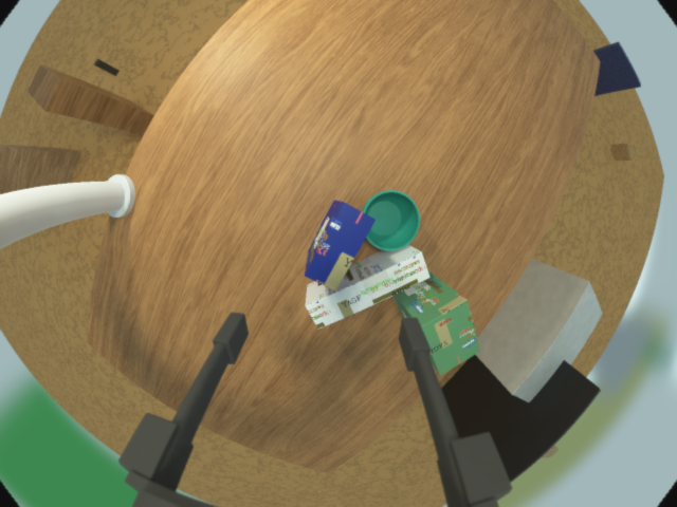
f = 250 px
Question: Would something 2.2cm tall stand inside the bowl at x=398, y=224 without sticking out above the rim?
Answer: yes

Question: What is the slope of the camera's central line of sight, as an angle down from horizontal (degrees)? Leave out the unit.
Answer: 76

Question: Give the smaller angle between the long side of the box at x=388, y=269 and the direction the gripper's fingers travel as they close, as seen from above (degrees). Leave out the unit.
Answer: 25

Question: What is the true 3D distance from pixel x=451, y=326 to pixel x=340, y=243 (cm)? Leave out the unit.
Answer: 18.8

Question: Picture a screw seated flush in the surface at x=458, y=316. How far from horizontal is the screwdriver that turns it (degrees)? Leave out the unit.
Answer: 90

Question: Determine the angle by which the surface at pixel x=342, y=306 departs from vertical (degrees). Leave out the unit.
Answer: 90

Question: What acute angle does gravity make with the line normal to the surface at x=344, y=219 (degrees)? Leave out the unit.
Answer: 0

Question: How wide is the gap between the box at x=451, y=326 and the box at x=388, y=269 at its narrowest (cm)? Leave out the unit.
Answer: 1.4

